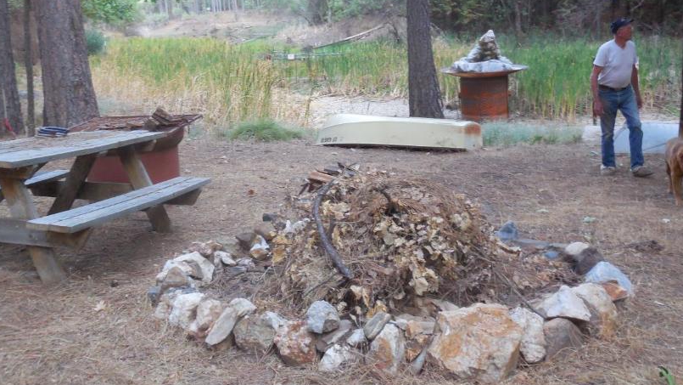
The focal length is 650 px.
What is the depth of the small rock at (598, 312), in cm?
300.2
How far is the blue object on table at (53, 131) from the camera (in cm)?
460.9
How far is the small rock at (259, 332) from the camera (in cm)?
293.1
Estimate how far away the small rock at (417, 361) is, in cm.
270.1
